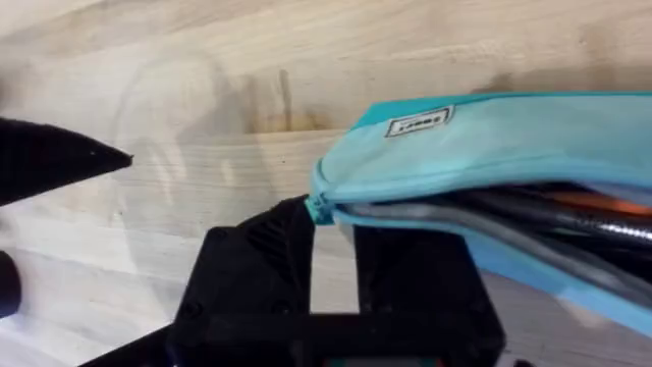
Would you say the table @ (204, 61) is behind the spot at pixel (356, 90), depth-wise, from the camera's view? True or false?
True
Figure out whether the spot at pixel (116, 206) or the spot at pixel (547, 61) is nearer the camera.
The spot at pixel (547, 61) is closer.
So how far is the table @ (204, 61) from the spot at pixel (98, 215)? Roughly is fine.
Roughly 22 centimetres.
